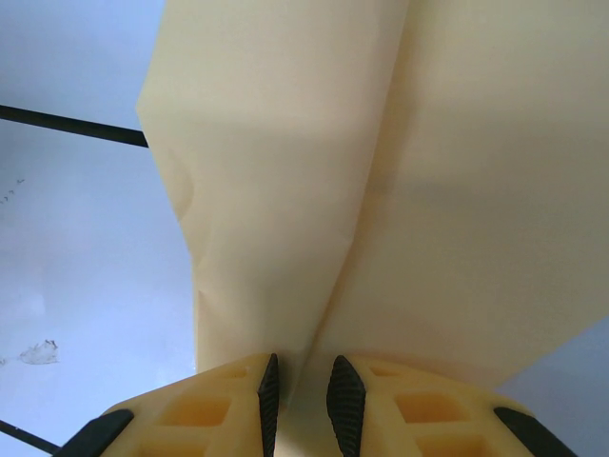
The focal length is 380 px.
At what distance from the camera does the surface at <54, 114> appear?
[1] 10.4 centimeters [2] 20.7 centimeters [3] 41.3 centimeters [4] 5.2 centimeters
1
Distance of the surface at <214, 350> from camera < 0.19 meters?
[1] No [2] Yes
2
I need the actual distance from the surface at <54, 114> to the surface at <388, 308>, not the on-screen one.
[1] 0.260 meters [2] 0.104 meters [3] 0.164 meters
2
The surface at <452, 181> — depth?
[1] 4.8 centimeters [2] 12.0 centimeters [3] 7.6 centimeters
3
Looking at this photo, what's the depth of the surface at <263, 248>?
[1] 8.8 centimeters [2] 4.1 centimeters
1
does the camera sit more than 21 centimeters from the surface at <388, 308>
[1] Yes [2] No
2
